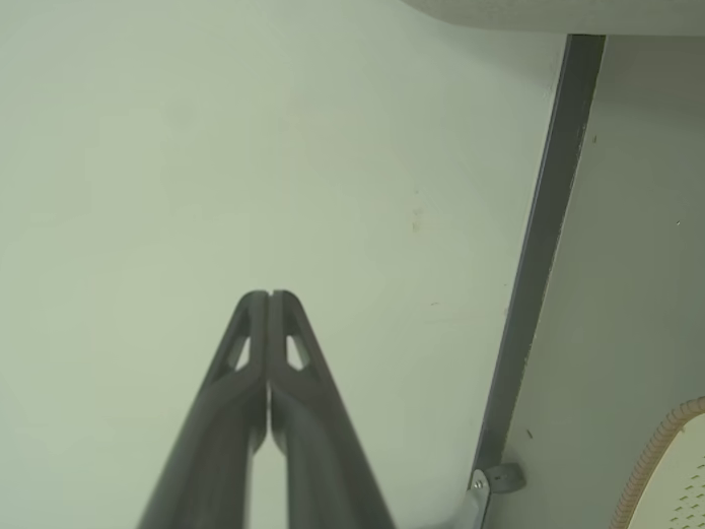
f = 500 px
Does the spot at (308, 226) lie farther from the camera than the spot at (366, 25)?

yep

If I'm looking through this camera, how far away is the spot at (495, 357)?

approximately 0.802 metres

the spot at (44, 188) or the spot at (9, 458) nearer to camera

the spot at (44, 188)

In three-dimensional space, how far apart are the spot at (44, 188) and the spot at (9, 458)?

approximately 0.421 metres

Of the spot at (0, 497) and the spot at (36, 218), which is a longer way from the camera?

the spot at (0, 497)

